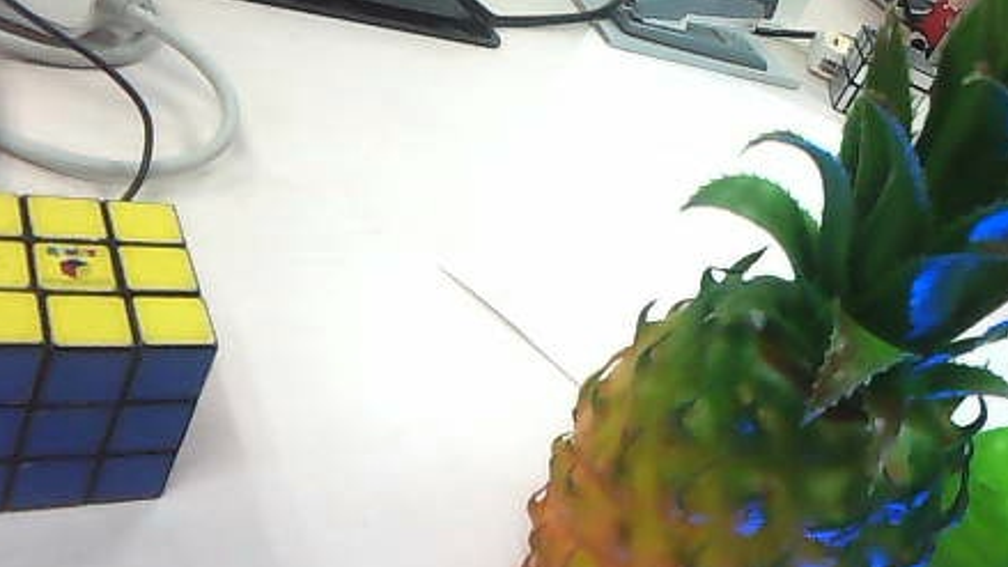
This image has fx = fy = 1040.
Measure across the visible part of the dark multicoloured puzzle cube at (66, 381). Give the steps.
Physical size: about 7.8 cm
Endpoints: (61, 503), (76, 198)
Size in pixels = sqrt((76 - 61)^2 + (503 - 198)^2) = 305 px
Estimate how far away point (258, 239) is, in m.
0.390
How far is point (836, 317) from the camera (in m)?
0.216
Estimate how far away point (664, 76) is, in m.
0.716
